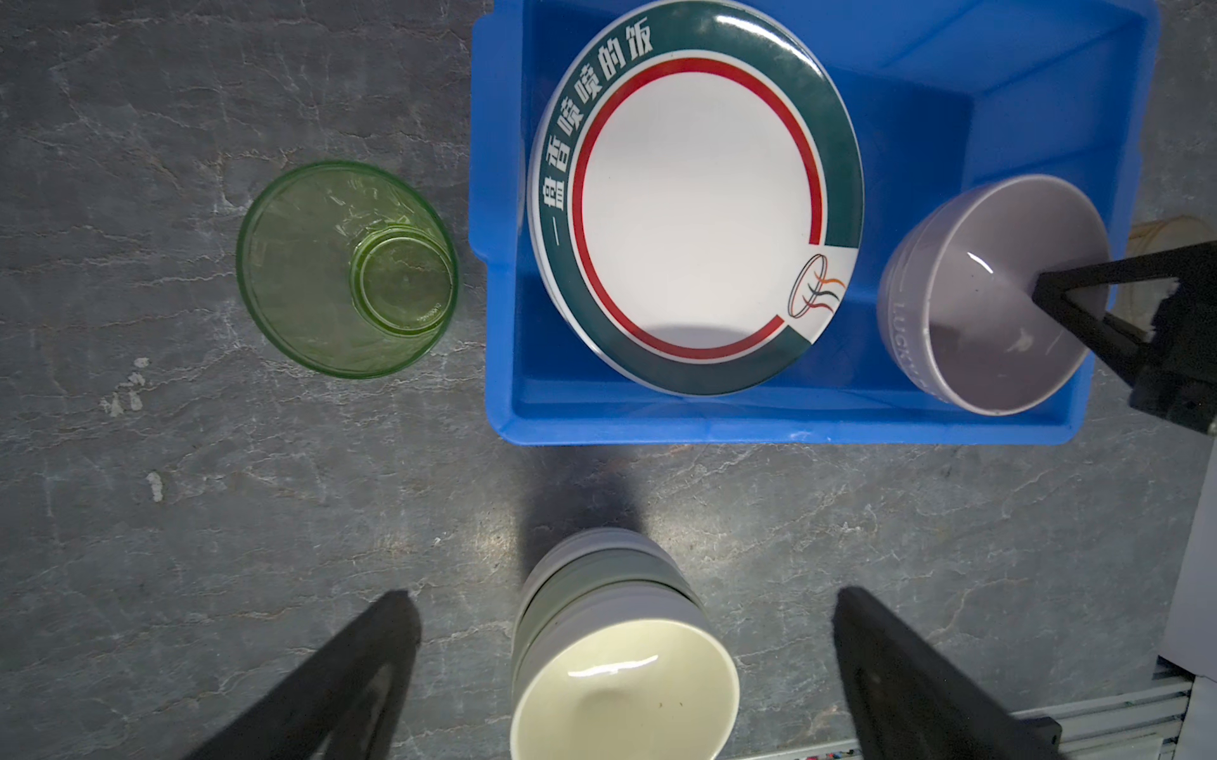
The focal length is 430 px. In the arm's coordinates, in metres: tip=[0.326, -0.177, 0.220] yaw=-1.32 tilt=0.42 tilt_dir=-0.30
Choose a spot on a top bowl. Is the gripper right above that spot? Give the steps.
Top bowl: pixel (973, 341)
Going straight down, the gripper lands at: (541, 418)
Gap right in the image: about 0.263 m
Gap up in the image: about 0.049 m
Image right, in the arm's axes = (cos(yaw), sin(yaw)) = (cos(-1.32), sin(-1.32)) = (0.248, -0.969)
Image up, in the arm's axes = (-sin(yaw), cos(yaw)) = (0.969, 0.248)
Move = gap right * image right + gap up * image up = 0.263 * (0.248, -0.969) + 0.049 * (0.969, 0.248) = (0.113, -0.243) m
New position = tip + move = (0.326, -0.177) + (0.113, -0.243) = (0.439, -0.420) m
Length of the move = sqrt(0.113^2 + (-0.243)^2) = 0.268 m
Lined up (within 0.02 m)? 0.268 >= 0.02, so no
